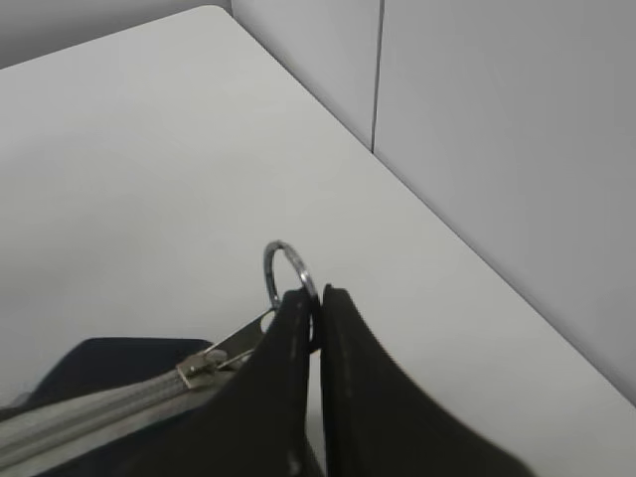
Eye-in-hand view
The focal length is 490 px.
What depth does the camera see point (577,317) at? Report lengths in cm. Around 36.1 cm
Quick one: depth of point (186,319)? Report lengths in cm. Around 39.4 cm
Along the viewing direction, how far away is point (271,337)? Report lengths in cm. Around 9.3 cm
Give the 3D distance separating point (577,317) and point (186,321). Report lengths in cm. Around 29.8 cm
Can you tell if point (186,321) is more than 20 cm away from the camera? Yes
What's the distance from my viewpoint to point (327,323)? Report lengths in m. Around 0.098 m
